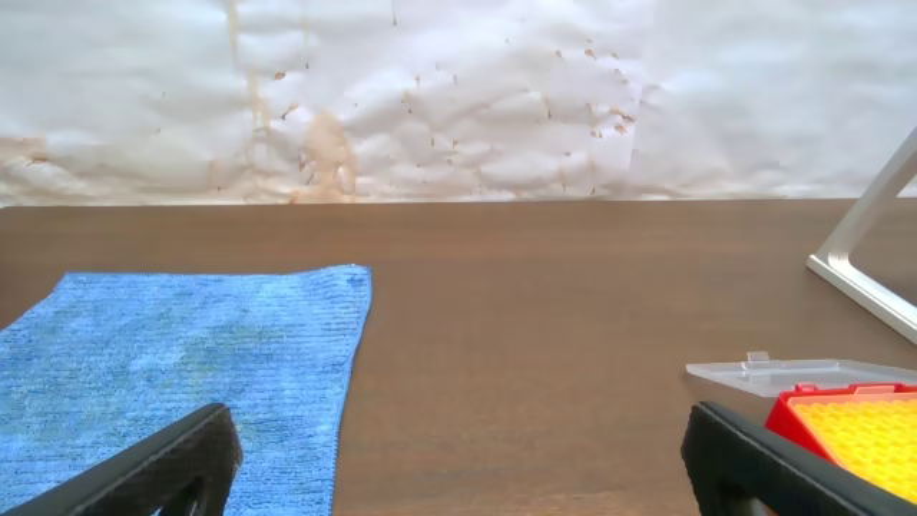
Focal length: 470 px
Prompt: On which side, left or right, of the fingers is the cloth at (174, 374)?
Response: left

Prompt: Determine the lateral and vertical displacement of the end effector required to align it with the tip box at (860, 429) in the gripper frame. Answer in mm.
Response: 216 mm to the right, then 119 mm down

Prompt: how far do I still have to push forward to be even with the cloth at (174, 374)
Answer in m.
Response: 0.178 m

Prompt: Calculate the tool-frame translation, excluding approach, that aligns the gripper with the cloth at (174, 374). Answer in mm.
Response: 211 mm to the left, then 150 mm down

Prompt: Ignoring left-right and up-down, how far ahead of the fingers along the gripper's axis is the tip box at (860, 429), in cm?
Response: 12.6 cm

